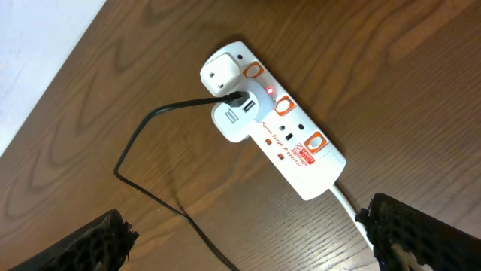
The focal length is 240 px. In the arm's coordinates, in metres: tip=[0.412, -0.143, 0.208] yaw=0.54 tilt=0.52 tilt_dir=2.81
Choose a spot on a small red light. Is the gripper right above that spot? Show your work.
Small red light: pixel (269, 91)
Where the gripper would land: (297, 159)
Offset right in the image ≈ -0.033 m
Offset up in the image ≈ 0.077 m
Image right, in the arm's axes = (cos(yaw), sin(yaw)) = (cos(0.54), sin(0.54)) = (0.858, 0.514)
Image up, in the arm's axes = (-sin(yaw), cos(yaw)) = (-0.514, 0.858)
Move = offset right · image right + offset up · image up = -0.033 · (0.858, 0.514) + 0.077 · (-0.514, 0.858) = (-0.068, 0.049) m
Target = tip + move = (0.412, -0.143) + (-0.068, 0.049) = (0.344, -0.094) m
Distance to move = √((-0.068)² + 0.049²) = 0.084 m
Lined up (within 0.02 m)? 0.084 ≥ 0.02, so no
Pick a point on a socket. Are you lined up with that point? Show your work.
Socket: pixel (278, 124)
Where the gripper would land: (297, 159)
Offset right in the image ≈ -0.022 m
Offset up in the image ≈ 0.039 m
Image right, in the arm's axes = (cos(yaw), sin(yaw)) = (cos(0.54), sin(0.54)) = (0.858, 0.514)
Image up, in the arm's axes = (-sin(yaw), cos(yaw)) = (-0.514, 0.858)
Move = offset right · image right + offset up · image up = -0.022 · (0.858, 0.514) + 0.039 · (-0.514, 0.858) = (-0.039, 0.022) m
Target = tip + move = (0.412, -0.143) + (-0.039, 0.022) = (0.373, -0.121) m
Distance to move = √((-0.039)² + 0.022²) = 0.045 m
Lined up (within 0.02 m)? 0.045 ≥ 0.02, so no
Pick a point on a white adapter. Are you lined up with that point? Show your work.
White adapter: pixel (234, 117)
Where the gripper would land: (297, 159)
Offset right in the image ≈ -0.062 m
Offset up in the image ≈ 0.046 m
Image right, in the arm's axes = (cos(yaw), sin(yaw)) = (cos(0.54), sin(0.54)) = (0.858, 0.514)
Image up, in the arm's axes = (-sin(yaw), cos(yaw)) = (-0.514, 0.858)
Move = offset right · image right + offset up · image up = -0.062 · (0.858, 0.514) + 0.046 · (-0.514, 0.858) = (-0.077, 0.008) m
Target = tip + move = (0.412, -0.143) + (-0.077, 0.008) = (0.335, -0.135) m
Distance to move = √((-0.077)² + 0.008²) = 0.077 m
Lined up (within 0.02 m)? 0.077 ≥ 0.02, so no
